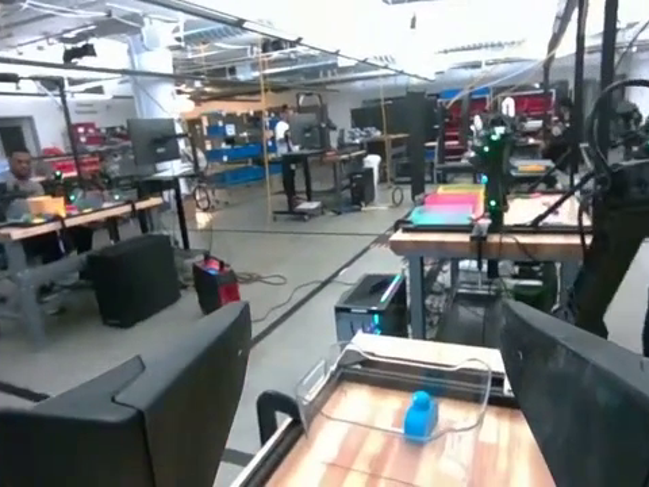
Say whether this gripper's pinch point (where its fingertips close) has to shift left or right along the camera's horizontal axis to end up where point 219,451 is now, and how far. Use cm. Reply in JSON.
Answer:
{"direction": "left", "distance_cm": 3.5}

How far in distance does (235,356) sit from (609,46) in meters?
1.836

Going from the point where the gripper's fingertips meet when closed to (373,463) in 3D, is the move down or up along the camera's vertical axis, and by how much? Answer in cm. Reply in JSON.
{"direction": "down", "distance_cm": 28.6}

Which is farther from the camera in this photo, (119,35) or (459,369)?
(119,35)

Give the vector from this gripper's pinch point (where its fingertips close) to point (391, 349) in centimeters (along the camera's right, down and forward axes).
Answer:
(12.5, 19.9, 79.0)

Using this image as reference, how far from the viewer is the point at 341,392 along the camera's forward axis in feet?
2.533

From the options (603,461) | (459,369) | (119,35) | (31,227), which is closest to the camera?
(603,461)

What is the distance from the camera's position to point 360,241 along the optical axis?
5.032 metres

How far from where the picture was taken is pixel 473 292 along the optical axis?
273.7cm

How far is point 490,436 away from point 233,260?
4.327m

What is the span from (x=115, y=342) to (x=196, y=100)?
3.897 m

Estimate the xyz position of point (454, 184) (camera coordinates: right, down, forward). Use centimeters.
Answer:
(84.9, -38.2, 282.1)

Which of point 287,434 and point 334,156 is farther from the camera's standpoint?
point 334,156

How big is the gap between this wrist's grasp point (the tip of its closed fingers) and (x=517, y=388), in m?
0.034

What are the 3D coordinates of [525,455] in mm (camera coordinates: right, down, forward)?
(276, 291, 586)

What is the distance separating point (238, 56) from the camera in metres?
5.985

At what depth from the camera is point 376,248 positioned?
4.743 meters

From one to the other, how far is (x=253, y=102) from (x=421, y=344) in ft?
19.072

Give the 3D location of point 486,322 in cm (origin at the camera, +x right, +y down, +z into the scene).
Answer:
(92.4, 45.2, 246.4)

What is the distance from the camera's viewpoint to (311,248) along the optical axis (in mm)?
4990

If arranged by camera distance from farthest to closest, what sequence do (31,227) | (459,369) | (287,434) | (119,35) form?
(119,35), (31,227), (459,369), (287,434)

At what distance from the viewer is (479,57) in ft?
17.128

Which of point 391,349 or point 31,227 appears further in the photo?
point 31,227

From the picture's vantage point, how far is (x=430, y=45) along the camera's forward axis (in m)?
5.349

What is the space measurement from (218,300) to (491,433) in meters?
2.829

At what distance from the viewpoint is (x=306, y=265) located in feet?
14.482

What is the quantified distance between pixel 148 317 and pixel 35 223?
1.037 metres
